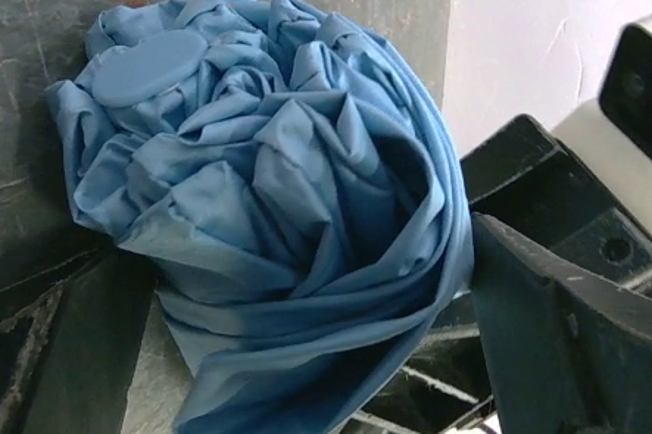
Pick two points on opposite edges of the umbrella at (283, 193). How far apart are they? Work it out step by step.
Physical span ≈ 6.4 cm
Opposite edges: (146, 255), (443, 122)
Span in the image = √((443 - 146)² + (255 - 122)²) = 325 px
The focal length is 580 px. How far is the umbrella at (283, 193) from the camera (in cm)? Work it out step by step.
Depth = focal length × physical span / span in the image = 580 × 6.4 / 325 = 11.4 cm
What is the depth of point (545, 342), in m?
0.099
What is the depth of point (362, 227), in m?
0.112
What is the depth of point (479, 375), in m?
0.199
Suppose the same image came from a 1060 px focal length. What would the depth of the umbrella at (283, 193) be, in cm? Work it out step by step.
Depth = focal length × physical span / span in the image = 1060 × 6.4 / 325 = 20.9 cm
